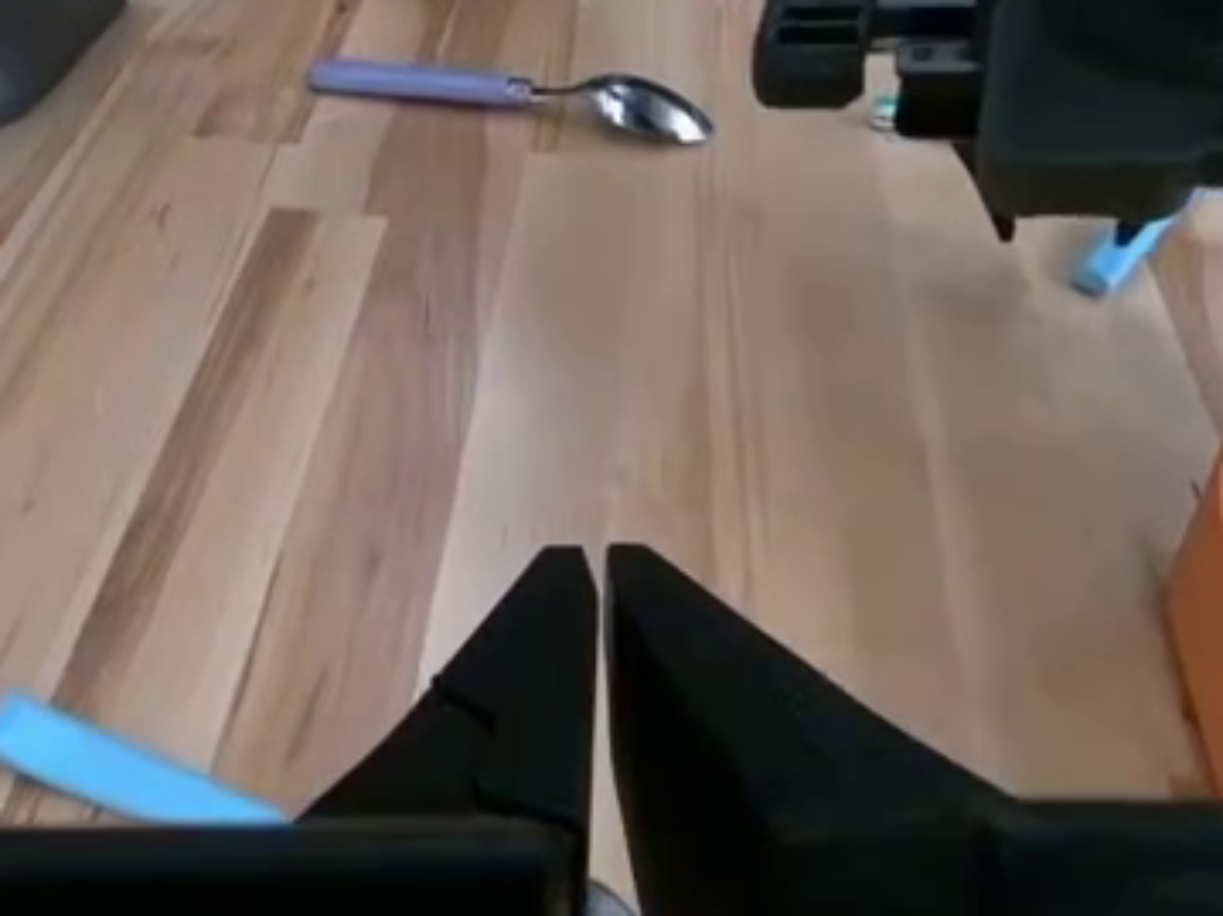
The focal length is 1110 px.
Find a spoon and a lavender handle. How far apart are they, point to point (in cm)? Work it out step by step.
Spoon: pixel (645, 110), depth ≈ 43.2 cm
Lavender handle: pixel (393, 80), depth ≈ 45.0 cm
Gap in the image plane ≈ 10.2 cm
Depth gap = 45.0 - 43.2 = 1.8 cm
Distance = √(gap in the image plane² + depth gap²) = √(10.2² + 1.8²) = 10.4 cm
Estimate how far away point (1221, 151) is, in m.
0.230
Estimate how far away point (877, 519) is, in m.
0.309
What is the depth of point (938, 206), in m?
0.405
